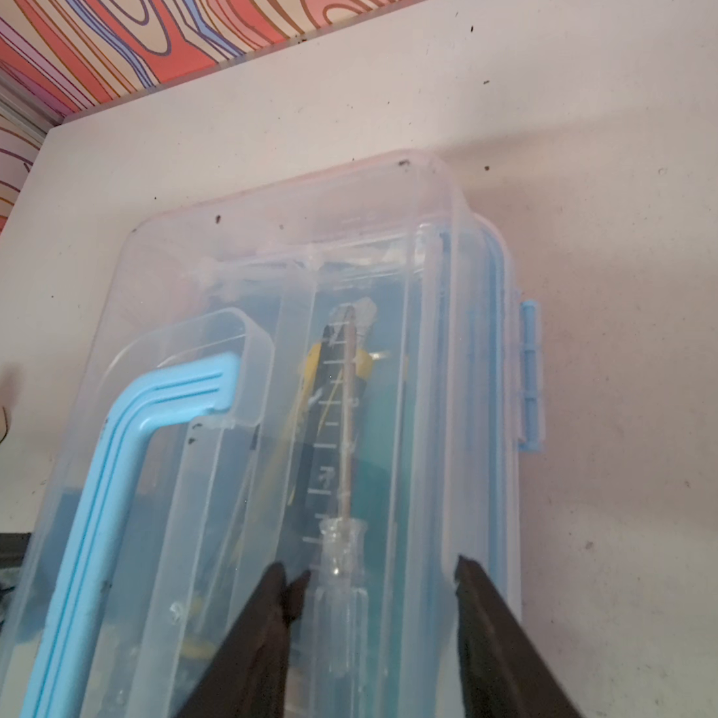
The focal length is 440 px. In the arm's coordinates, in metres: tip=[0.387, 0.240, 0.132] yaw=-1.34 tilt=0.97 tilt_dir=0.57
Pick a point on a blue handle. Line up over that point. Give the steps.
Blue handle: pixel (140, 412)
Spot straight below the gripper: (391, 580)
Offset right in the image ≈ -0.081 m
Offset up in the image ≈ 0.046 m
Image right, in the arm's axes = (cos(yaw), sin(yaw)) = (cos(-1.34), sin(-1.34)) = (0.229, -0.973)
Image up, in the arm's axes = (-sin(yaw), cos(yaw)) = (0.973, 0.229)
Move = offset right × image right + offset up × image up = -0.081 × (0.229, -0.973) + 0.046 × (0.973, 0.229) = (0.026, 0.089) m
Target = tip + move = (0.387, 0.240) + (0.026, 0.089) = (0.413, 0.329) m
Distance to move = √(0.026² + 0.089²) = 0.093 m
Already lined up (within 0.02 m)? 0.093 ≥ 0.02, so no
